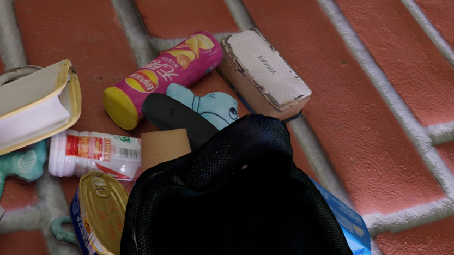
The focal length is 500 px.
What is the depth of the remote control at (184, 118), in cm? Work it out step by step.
Edges: (144, 99), (209, 139)
True size across the line of sight ≈ 10.7 cm
Size in the image = √((209 − 144)² + (139 − 99)²) = 76 px
Distance from the camera = focal length × true size ÷ size in the image = 500 × 10.7 ÷ 76 = 70.4 cm
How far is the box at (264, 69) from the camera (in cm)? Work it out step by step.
Edges: (225, 37), (295, 116)
True size across the line of sight ≈ 17.8 cm
Size in the image = √((295 − 225)² + (116 − 37)²) = 106 px
Distance from the camera = focal length × true size ÷ size in the image = 500 × 17.8 ÷ 106 = 84.0 cm
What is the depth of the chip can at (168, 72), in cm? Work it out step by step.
Edges: (109, 116), (215, 37)
True size across the line of sight ≈ 21.0 cm
Size in the image = √((215 − 109)² + (116 − 37)²) = 132 px
Distance from the camera = focal length × true size ÷ size in the image = 500 × 21.0 ÷ 132 = 79.5 cm
